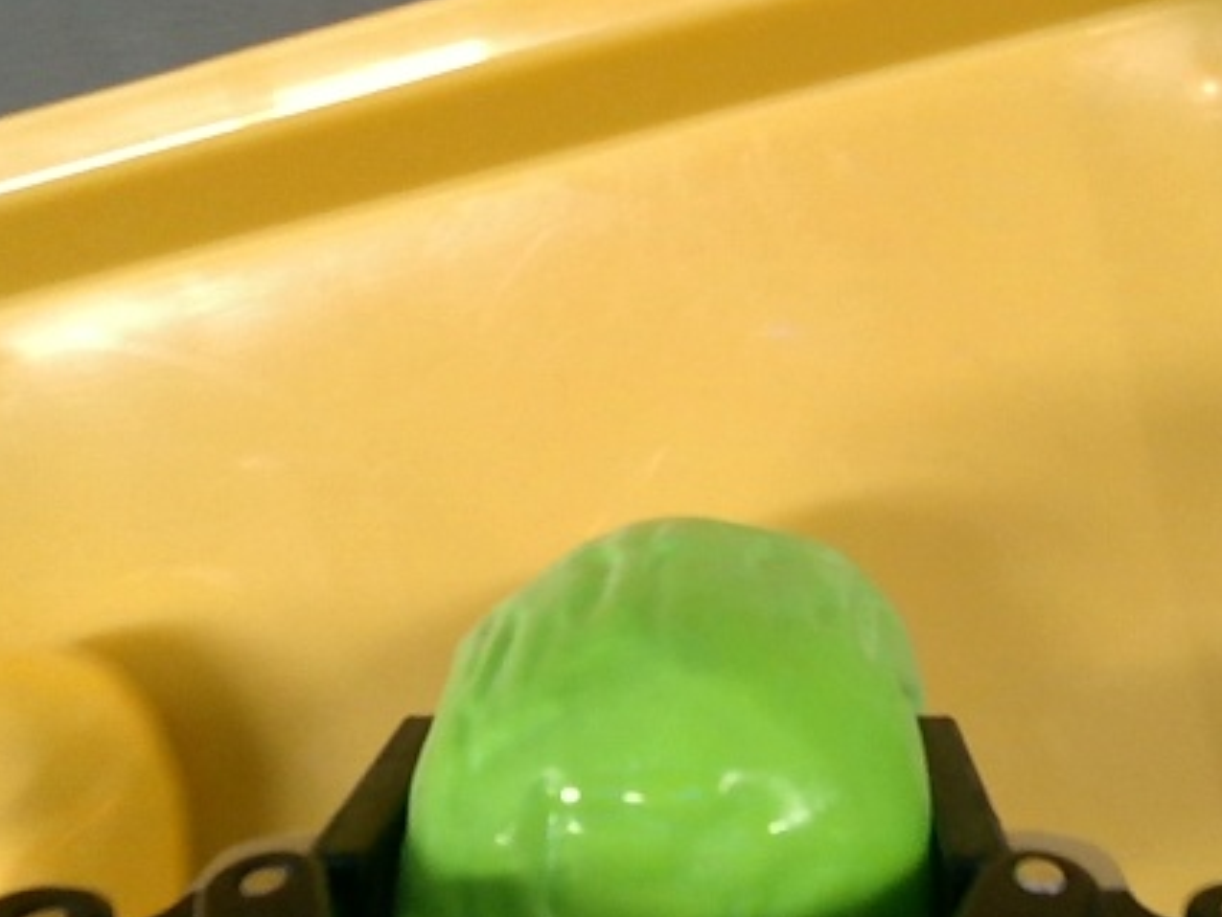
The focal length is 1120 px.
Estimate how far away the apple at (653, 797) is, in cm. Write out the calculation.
Real size ≈ 6.1 cm
Endpoints: (409, 797), (930, 797)
Size in pixels = 930 − 409 = 521 px
Distance = focal length × real size ÷ size in pixels = 1120 × 6.1 ÷ 521 = 13.1 cm
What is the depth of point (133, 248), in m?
0.21
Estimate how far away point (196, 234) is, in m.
0.21
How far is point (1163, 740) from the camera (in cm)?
21.0
